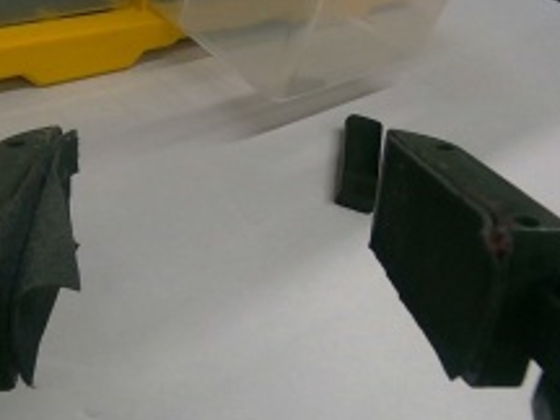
Where in the image can you see the black bar? <356, 162>
